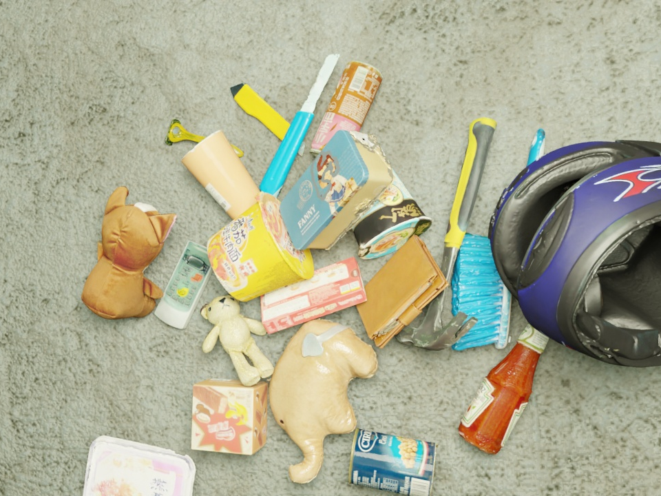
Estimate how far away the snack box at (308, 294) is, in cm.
91.7
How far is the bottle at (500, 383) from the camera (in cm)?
84.0
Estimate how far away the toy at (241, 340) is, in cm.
92.9
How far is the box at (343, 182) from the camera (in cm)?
85.4
